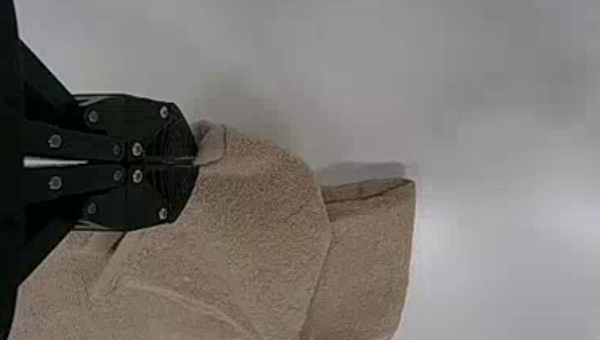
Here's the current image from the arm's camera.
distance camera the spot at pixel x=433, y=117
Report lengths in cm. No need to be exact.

28

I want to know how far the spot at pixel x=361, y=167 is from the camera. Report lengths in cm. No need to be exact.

29

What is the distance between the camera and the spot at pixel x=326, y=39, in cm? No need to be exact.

24

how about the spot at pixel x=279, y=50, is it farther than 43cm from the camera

No.

